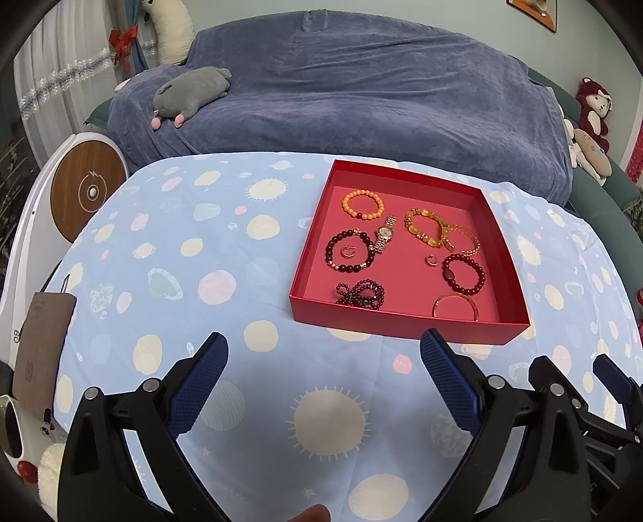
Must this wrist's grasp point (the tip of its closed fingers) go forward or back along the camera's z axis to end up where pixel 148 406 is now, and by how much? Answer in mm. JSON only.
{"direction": "back", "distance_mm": 81}

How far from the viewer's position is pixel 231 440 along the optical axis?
6.36 inches

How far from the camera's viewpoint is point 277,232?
12.63 inches

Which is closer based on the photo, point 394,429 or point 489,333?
point 394,429

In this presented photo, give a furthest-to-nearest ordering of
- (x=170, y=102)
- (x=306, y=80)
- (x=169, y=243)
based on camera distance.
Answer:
(x=306, y=80)
(x=170, y=102)
(x=169, y=243)

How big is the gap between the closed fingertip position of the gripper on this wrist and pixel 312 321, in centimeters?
10.5

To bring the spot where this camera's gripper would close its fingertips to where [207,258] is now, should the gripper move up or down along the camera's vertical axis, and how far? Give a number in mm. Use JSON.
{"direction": "up", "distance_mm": 39}

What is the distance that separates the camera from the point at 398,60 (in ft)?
2.866

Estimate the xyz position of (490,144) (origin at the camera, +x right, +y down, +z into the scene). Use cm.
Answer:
(67.9, -47.0, 74.3)

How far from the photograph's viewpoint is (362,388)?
0.649ft

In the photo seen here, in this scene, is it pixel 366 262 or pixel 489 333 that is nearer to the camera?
pixel 489 333

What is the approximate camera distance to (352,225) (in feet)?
1.078

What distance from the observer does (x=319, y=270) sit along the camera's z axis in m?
0.280

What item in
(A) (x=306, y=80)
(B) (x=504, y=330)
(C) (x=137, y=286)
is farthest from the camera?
(A) (x=306, y=80)

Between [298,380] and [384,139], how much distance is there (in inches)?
32.47

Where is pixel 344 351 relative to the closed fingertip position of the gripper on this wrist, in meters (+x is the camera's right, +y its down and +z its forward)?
(0.021, 0.050, 0.090)

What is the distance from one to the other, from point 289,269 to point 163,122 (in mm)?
1055

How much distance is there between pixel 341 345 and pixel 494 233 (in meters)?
0.249

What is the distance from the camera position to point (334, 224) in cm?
32.9

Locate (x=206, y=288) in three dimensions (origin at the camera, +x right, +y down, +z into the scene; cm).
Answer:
(-13.3, 3.1, 26.2)

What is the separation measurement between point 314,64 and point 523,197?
1.083 meters

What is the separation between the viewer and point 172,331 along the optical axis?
22.5cm

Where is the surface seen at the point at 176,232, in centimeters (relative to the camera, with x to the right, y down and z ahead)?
(-21.6, -4.3, 32.1)

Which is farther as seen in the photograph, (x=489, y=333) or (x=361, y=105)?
(x=361, y=105)

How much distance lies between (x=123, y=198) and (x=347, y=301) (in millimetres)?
504

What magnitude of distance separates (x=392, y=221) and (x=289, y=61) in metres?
1.178

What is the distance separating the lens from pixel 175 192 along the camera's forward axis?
38.9 centimetres
